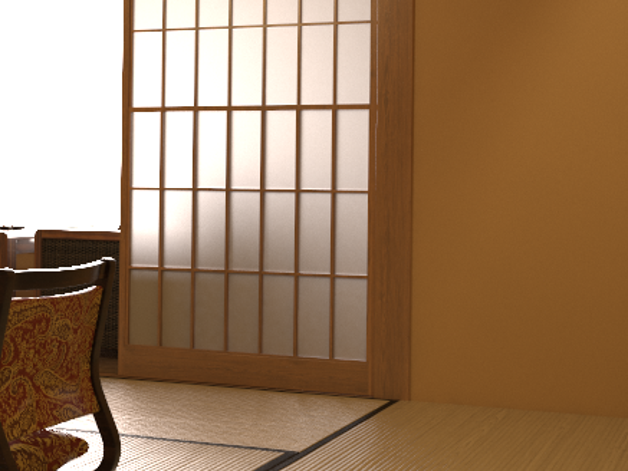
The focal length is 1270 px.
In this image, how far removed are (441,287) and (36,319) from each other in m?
1.94

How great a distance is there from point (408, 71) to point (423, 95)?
0.10 metres

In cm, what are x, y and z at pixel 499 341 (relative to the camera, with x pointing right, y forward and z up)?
(60, 428, -34)

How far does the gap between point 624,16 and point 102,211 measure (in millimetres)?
9871

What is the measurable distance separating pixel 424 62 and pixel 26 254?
3182mm

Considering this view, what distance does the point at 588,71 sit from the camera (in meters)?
4.16

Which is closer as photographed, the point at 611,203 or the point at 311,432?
the point at 311,432

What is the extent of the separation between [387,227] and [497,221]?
1.22 feet

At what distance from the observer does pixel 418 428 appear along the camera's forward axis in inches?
153

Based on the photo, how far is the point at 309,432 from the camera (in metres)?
3.77

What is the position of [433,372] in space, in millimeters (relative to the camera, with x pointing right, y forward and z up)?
(396, 4356, -458)

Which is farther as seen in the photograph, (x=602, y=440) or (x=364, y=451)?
(x=602, y=440)

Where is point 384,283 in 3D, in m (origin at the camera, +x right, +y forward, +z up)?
(0.24, 4.39, -0.16)

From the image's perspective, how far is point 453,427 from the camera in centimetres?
393

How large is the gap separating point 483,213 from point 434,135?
0.31 meters

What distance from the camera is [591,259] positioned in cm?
418

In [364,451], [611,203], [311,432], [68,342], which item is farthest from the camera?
[611,203]

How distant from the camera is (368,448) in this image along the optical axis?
3570 mm

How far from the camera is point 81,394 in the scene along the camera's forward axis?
2919mm

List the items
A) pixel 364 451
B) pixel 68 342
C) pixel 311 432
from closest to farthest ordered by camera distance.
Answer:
pixel 68 342, pixel 364 451, pixel 311 432

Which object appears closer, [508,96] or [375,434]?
[375,434]

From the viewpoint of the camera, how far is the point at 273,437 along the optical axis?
3691 millimetres

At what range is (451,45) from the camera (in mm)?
4299
